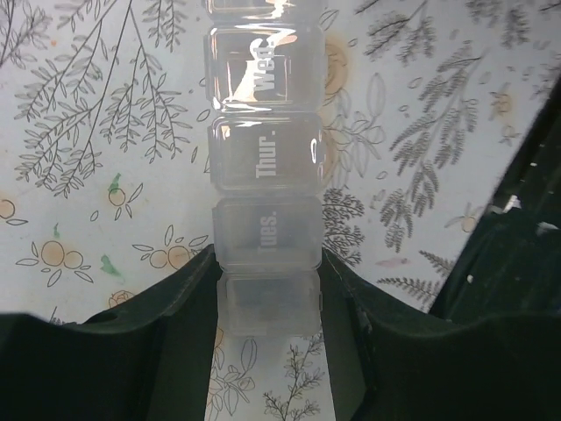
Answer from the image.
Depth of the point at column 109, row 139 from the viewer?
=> In camera coordinates, the point at column 109, row 139 has a depth of 159 mm.
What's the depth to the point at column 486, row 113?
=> The range from the camera to the point at column 486, row 113 is 175 mm.
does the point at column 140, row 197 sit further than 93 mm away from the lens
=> Yes
